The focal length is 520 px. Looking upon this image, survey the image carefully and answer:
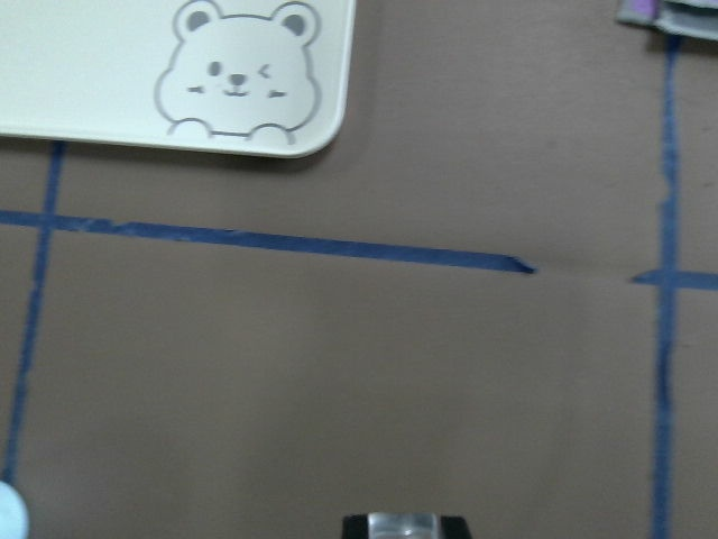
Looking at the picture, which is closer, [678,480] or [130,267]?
[678,480]

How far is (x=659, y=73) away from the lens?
0.315m

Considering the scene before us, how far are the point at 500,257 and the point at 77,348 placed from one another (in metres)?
0.279

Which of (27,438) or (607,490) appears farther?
(27,438)

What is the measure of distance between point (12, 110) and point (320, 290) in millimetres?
256

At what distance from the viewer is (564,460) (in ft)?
0.973

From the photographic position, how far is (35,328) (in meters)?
0.347

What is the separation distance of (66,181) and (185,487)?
0.220 m

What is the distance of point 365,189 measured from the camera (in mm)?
329

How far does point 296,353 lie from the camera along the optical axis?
32.3 centimetres

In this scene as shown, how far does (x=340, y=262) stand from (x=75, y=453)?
0.692 ft

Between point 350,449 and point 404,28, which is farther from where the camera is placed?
point 404,28

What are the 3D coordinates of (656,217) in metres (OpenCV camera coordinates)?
(0.175, -0.030, 0.305)

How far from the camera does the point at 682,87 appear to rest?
31.2 centimetres

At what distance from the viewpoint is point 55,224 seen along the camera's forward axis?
0.353 meters

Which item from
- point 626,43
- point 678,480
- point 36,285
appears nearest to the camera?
point 678,480

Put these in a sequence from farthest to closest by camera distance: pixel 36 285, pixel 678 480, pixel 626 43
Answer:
pixel 36 285 > pixel 626 43 > pixel 678 480

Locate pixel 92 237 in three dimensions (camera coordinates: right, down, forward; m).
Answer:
(-0.180, -0.020, 0.349)

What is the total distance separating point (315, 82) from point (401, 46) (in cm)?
6.0

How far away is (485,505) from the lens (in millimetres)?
299

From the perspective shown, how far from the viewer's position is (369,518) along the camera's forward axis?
15.2 centimetres

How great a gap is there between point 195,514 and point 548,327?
0.797 ft

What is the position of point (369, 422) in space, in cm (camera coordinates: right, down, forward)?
(0.6, 9.4, 31.3)
